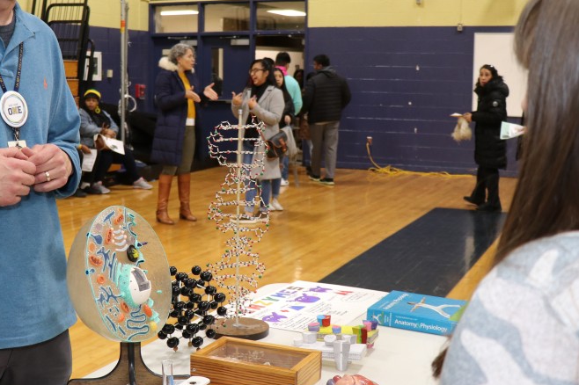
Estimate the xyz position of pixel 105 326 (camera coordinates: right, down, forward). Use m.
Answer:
(-0.37, 0.27, 1.60)

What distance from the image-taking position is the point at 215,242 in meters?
6.63

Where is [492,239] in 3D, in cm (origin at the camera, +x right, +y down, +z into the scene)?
(173, 40, 721)

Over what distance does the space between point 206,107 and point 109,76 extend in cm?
167

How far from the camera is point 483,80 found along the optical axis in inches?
335

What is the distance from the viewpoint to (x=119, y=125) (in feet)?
35.5

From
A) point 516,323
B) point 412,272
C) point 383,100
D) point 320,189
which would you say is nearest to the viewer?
point 516,323

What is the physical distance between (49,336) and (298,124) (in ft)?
33.4

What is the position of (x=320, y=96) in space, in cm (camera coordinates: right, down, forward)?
(40, -126, 1067)

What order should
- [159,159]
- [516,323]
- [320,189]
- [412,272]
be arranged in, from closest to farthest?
[516,323] < [412,272] < [159,159] < [320,189]

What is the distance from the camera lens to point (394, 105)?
39.2ft

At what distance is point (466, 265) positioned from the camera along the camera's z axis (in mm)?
6310

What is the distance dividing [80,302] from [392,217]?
22.3 ft

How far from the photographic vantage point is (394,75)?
11858 mm

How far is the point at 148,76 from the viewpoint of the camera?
507 inches

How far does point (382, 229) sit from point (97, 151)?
3.53 m

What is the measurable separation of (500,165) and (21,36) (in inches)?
289

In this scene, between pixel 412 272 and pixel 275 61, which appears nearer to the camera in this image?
pixel 412 272

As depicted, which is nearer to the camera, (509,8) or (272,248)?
(272,248)

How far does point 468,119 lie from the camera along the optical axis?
938cm

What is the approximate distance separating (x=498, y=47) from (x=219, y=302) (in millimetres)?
9885

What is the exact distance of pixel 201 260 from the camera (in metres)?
5.98

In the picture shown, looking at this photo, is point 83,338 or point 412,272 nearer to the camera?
point 83,338
